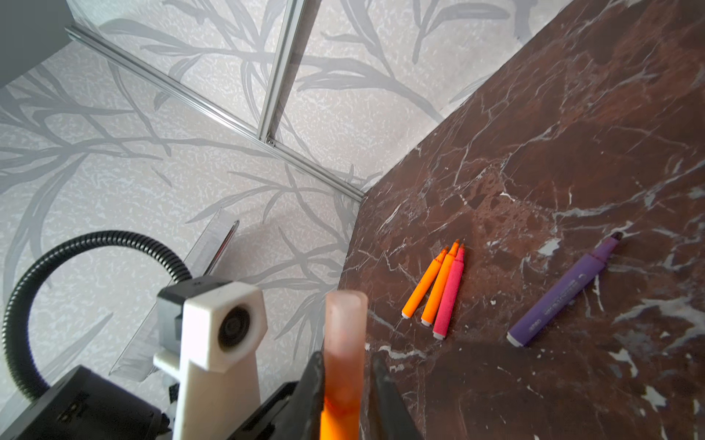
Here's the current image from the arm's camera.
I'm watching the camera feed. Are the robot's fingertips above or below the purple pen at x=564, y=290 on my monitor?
below

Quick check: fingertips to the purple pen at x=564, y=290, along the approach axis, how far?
10.2 centimeters

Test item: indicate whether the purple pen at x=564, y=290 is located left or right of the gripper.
right

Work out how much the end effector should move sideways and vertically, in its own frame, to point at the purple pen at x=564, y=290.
right 19.3 centimeters and down 5.8 centimeters

